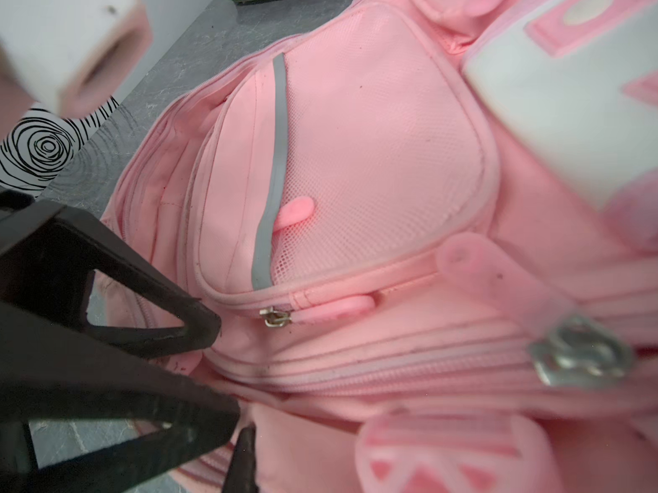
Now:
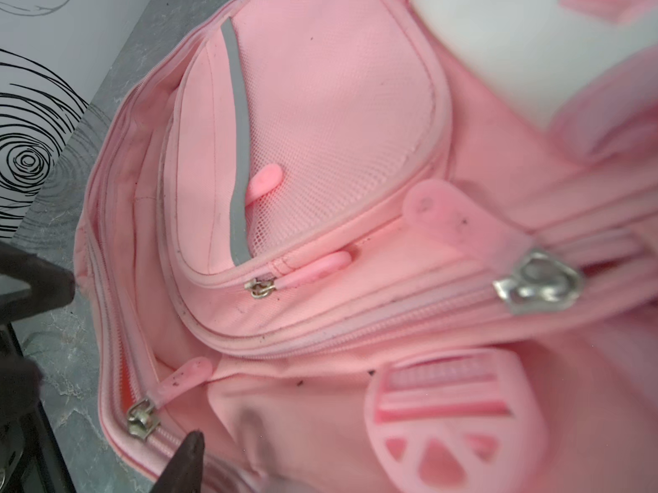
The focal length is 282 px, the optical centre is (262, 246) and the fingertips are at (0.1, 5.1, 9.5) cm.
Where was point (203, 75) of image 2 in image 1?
[248, 100]
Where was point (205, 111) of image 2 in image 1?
[245, 134]
